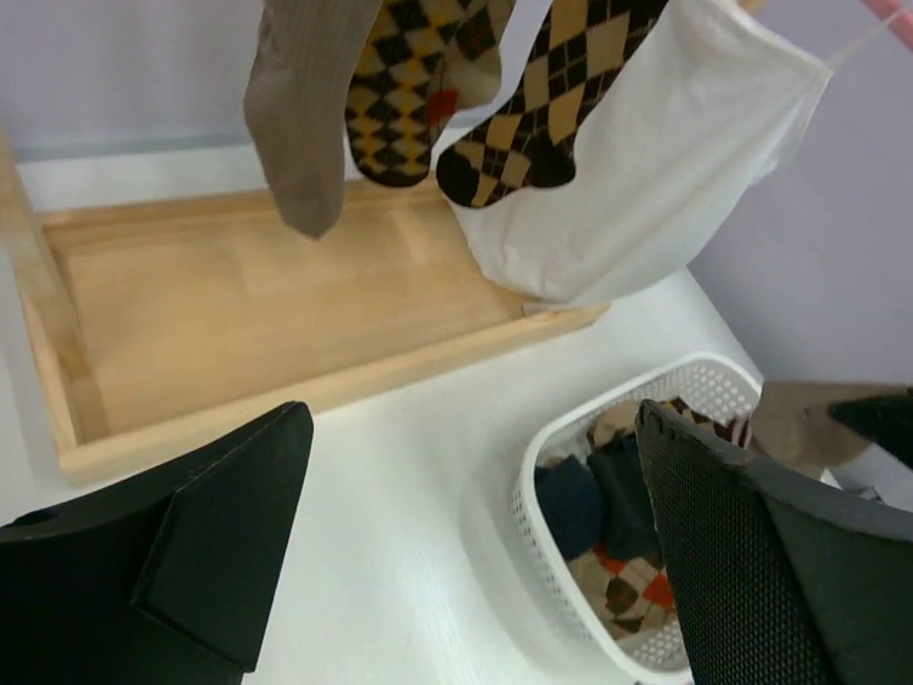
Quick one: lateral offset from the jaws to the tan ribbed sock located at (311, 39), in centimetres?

Measured sideways from the fingers, the position of the tan ribbed sock located at (311, 39) is 9.4cm to the left.

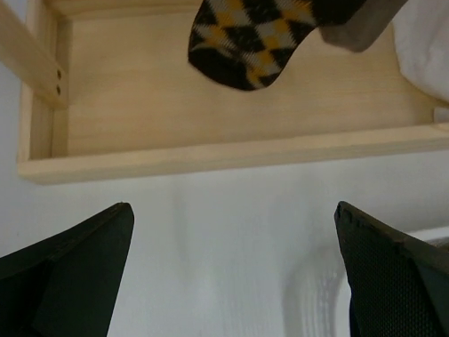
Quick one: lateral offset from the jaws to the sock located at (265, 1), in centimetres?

Measured sideways from the fingers, the position of the sock located at (265, 1) is 2.0cm to the right.

